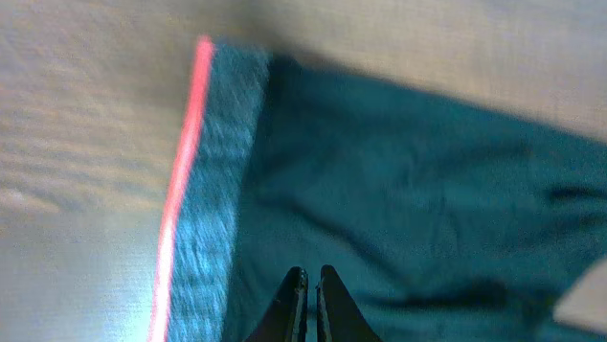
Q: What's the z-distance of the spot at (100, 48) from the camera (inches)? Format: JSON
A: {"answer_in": 8.2}
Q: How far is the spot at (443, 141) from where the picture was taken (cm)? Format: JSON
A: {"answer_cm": 27.0}
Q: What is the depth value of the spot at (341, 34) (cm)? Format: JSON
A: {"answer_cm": 25.2}
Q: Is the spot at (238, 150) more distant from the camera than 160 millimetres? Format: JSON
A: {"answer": true}
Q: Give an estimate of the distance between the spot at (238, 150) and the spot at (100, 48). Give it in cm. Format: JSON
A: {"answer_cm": 11.5}
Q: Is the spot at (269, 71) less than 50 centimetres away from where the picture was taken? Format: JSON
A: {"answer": true}
